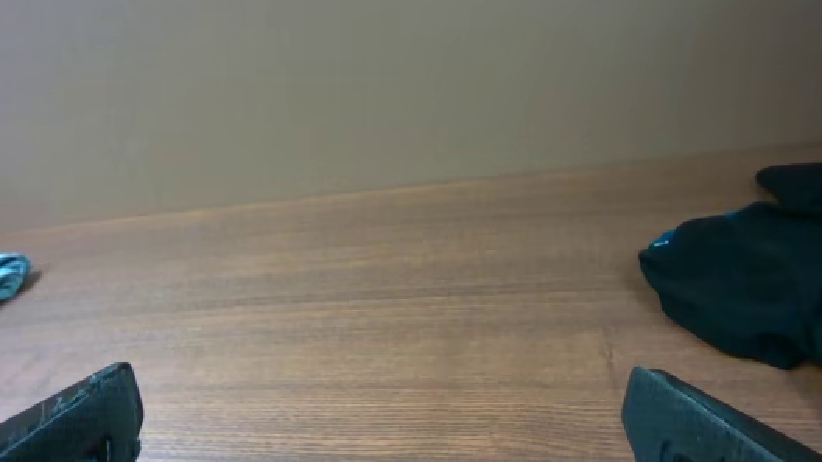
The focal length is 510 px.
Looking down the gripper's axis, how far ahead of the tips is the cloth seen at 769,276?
The cloth seen at 769,276: 21.9 centimetres.
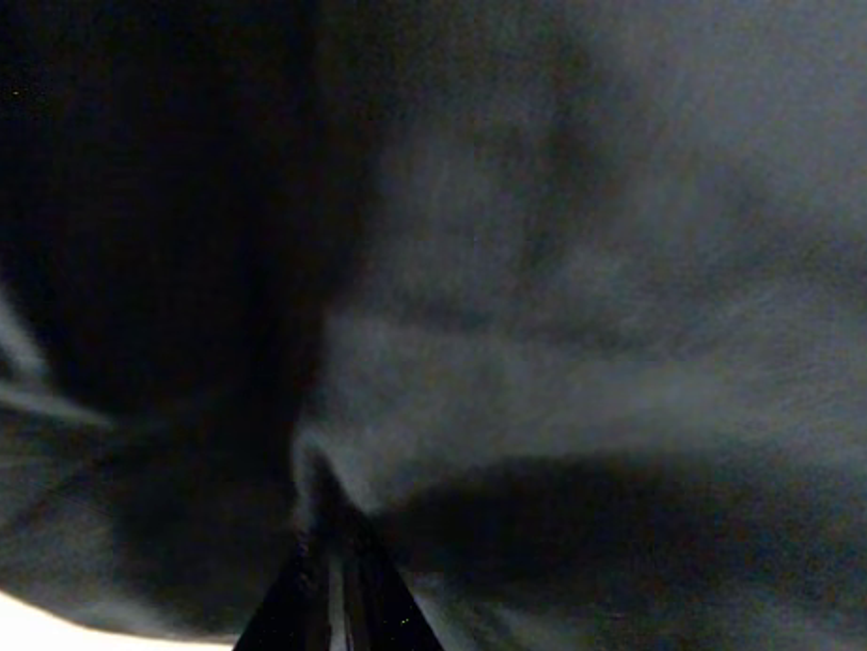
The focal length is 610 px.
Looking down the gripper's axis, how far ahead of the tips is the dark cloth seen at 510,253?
The dark cloth seen at 510,253: 0.8 centimetres.
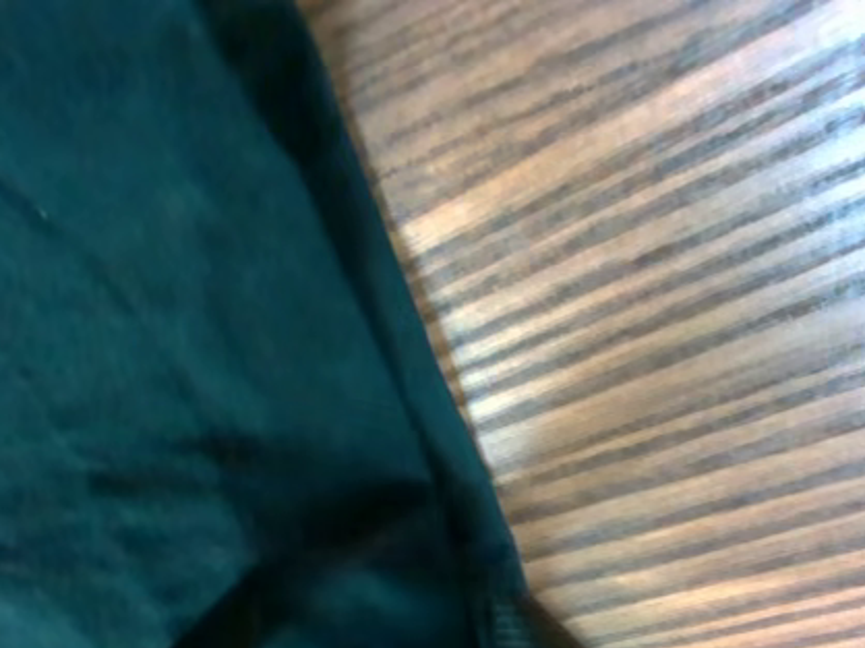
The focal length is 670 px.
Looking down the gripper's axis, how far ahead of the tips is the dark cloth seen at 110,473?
The dark cloth seen at 110,473: 1.4 centimetres.
